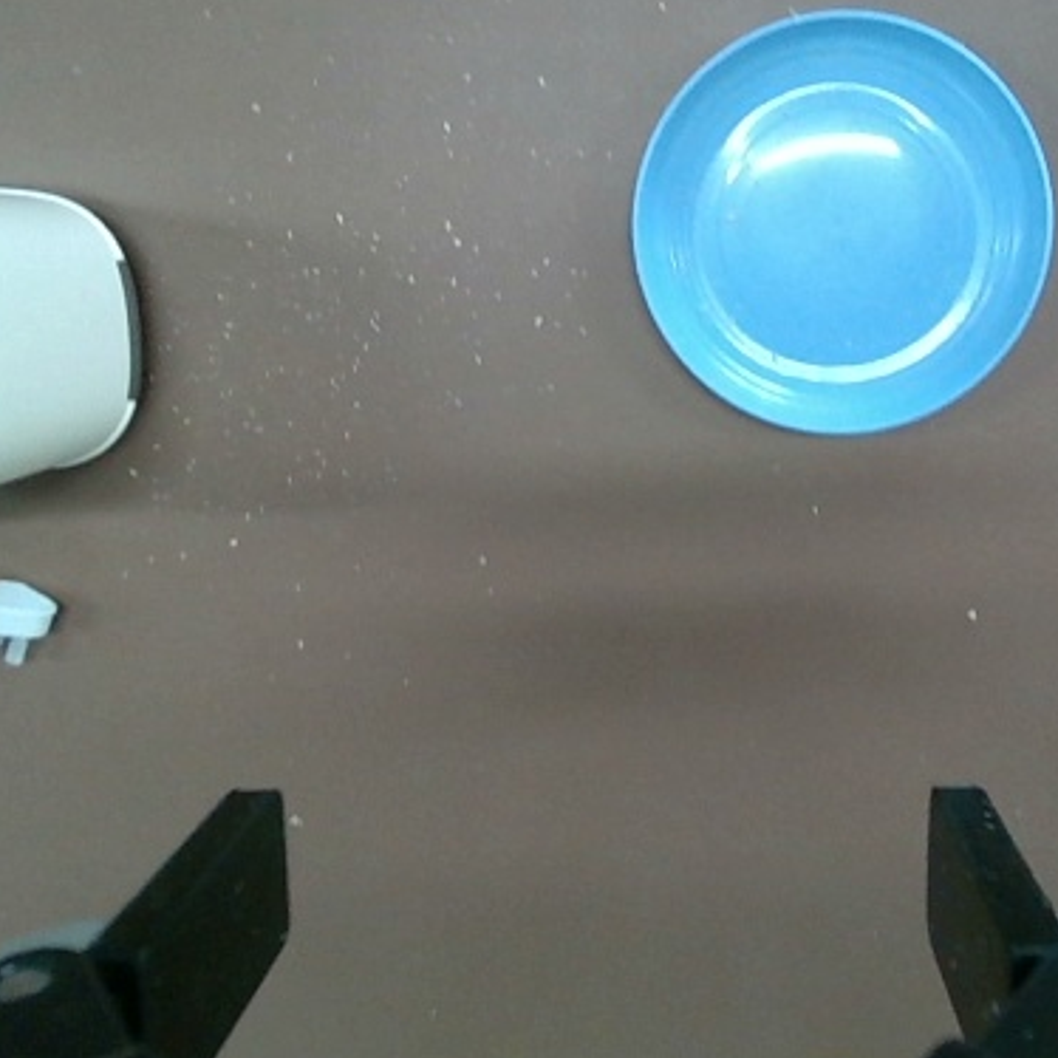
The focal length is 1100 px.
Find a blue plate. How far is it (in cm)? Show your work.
Pixel: (844, 202)
Endpoints: (843, 12), (843, 431)
Apparent span = 431 - 12 = 419 px
Actual span ≈ 19.8 cm
Distance from the camera = focal length * actual span / apparent span = 1100 * 19.8 / 419 = 52.0 cm
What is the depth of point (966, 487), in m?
0.563
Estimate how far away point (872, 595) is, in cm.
57.1
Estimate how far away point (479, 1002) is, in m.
0.609
